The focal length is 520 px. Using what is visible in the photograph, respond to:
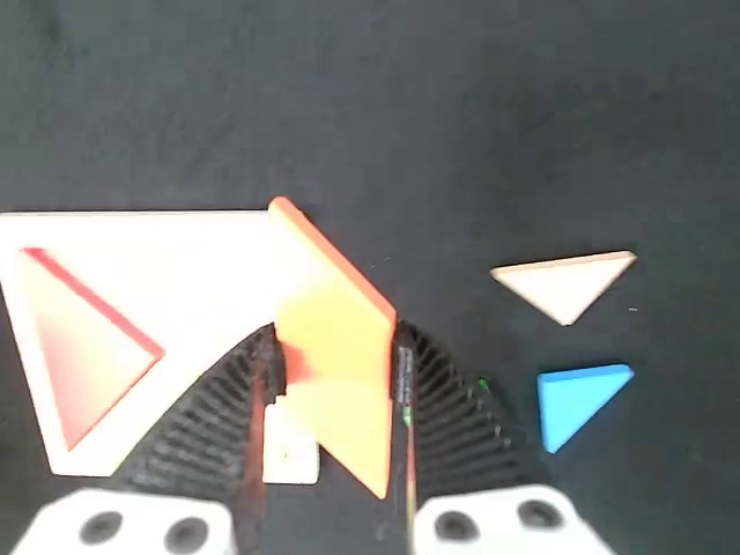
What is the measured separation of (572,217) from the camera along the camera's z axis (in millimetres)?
194

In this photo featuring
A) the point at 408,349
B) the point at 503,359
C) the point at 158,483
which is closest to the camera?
the point at 158,483

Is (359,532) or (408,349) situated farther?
(359,532)

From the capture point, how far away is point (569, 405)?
0.21 metres

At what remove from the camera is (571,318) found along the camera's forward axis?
205 mm

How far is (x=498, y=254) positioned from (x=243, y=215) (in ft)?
0.33

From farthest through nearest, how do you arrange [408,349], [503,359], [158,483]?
[503,359] > [408,349] > [158,483]

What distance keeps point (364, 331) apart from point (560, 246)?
4.26 inches

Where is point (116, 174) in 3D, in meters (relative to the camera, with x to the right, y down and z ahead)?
(-0.101, -0.040, 0.199)

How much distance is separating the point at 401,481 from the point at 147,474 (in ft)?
0.56

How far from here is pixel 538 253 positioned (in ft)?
0.65

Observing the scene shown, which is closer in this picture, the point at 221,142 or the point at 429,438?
the point at 429,438

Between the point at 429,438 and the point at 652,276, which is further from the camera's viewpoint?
the point at 652,276

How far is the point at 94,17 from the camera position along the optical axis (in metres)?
0.18

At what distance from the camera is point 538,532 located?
0.07 metres

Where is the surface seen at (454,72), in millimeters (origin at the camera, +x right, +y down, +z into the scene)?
(25, -71, 181)

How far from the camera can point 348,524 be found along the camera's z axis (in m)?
0.24

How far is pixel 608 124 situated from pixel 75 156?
19.6 cm

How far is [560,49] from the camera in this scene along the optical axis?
0.18 metres

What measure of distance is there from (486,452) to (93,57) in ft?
0.62

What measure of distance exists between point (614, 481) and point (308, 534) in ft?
0.47

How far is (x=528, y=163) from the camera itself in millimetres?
189

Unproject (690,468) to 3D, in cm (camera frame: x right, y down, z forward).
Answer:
(13.3, 8.2, 22.5)
